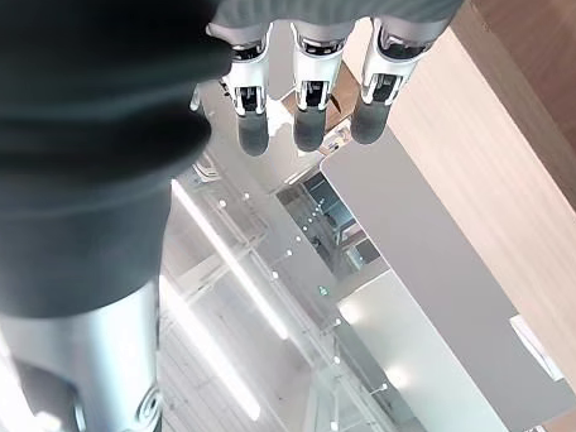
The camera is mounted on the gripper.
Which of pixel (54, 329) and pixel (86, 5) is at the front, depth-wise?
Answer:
pixel (86, 5)
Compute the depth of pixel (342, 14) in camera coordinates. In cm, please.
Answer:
8.3
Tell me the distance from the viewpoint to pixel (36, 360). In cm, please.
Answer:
8.1
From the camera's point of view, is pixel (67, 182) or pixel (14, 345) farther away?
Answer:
pixel (14, 345)
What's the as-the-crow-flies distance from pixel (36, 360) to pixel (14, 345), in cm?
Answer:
0.6
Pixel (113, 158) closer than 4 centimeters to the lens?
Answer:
nope
